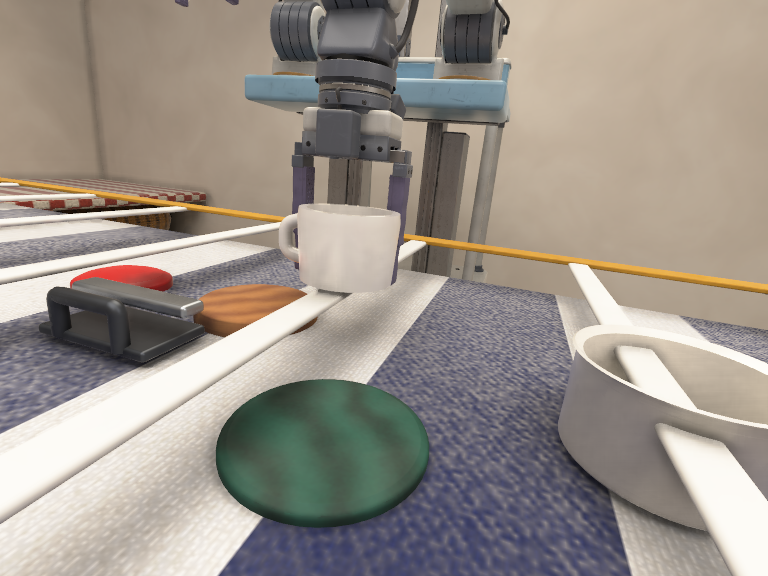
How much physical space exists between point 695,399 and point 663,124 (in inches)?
65.25

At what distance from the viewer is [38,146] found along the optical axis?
82.18 inches

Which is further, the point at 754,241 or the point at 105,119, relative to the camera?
the point at 105,119

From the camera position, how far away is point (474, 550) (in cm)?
15.8

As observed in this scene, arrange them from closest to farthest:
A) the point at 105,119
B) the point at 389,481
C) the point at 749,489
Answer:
the point at 749,489 < the point at 389,481 < the point at 105,119

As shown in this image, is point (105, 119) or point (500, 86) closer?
point (500, 86)

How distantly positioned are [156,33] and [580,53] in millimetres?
2059

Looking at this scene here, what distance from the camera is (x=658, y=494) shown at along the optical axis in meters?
0.177

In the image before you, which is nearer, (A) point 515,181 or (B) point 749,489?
(B) point 749,489

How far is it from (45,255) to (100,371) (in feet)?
1.164

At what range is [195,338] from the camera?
31.6cm

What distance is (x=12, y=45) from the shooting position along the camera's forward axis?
1914 millimetres

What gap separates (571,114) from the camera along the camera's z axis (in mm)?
1575

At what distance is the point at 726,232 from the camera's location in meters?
1.508

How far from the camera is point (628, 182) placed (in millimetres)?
1570

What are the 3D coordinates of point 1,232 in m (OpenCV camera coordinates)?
(-0.572, -0.083, 0.596)

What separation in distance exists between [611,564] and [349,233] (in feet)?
0.736

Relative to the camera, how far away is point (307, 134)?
35.0cm

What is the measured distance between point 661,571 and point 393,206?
285 mm

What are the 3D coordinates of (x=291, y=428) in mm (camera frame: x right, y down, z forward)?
(-49, 74, 209)

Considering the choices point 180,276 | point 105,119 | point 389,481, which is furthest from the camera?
point 105,119

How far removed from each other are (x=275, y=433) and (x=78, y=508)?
0.268 ft

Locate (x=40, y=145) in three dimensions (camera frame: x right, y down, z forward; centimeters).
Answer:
(-180.4, -74.9, 209.5)
